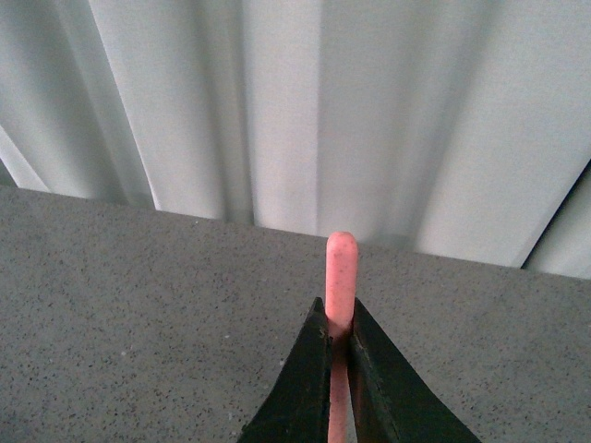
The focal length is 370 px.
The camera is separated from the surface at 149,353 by 309 mm.
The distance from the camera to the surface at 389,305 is 349 mm.
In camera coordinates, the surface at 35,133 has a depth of 398 mm.
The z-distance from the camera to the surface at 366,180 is 366 mm.
